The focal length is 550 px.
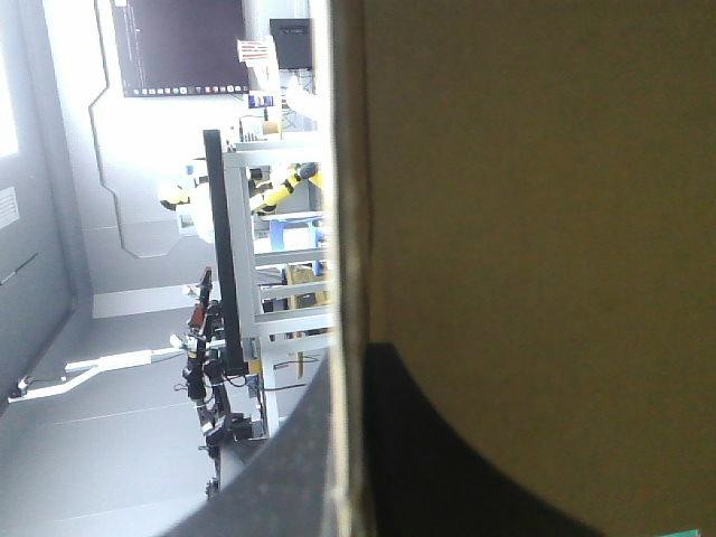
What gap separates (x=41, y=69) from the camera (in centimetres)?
515.2

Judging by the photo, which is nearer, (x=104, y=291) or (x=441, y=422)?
(x=441, y=422)

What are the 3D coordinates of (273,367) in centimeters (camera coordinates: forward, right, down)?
(207.7, -30.2, 47.7)

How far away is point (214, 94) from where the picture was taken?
568.9 centimetres

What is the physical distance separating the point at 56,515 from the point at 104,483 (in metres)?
0.323

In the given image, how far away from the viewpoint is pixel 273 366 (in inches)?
81.42

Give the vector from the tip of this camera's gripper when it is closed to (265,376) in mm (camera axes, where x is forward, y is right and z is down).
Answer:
(1947, -331, 476)

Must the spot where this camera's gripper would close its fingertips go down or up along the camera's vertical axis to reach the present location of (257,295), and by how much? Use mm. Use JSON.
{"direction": "down", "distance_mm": 155}

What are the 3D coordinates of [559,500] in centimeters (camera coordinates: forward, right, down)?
(15.8, 5.8, 7.4)

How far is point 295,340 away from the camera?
202.7 centimetres

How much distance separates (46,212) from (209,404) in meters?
4.146

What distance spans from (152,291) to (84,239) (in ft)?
2.791

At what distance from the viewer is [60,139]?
5348 millimetres

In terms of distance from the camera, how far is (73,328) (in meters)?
5.572

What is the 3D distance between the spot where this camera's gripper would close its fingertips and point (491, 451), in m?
0.057

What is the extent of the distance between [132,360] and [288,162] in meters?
1.185

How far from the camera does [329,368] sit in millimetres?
103

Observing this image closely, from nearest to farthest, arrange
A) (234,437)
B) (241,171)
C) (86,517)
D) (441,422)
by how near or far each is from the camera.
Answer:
(441,422) → (241,171) → (234,437) → (86,517)

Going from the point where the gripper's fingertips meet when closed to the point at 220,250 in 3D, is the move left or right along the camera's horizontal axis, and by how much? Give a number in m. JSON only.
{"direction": "left", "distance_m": 0.424}

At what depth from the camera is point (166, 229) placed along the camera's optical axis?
5.894m

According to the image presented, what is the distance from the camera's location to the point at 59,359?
503.6 cm

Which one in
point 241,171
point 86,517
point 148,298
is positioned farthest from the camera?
point 148,298

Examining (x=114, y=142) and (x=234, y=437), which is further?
(x=114, y=142)

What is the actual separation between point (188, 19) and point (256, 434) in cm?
449.0

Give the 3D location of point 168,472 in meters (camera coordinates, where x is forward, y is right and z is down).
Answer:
(3.790, -1.260, 1.578)

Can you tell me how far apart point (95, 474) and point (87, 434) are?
0.444 m
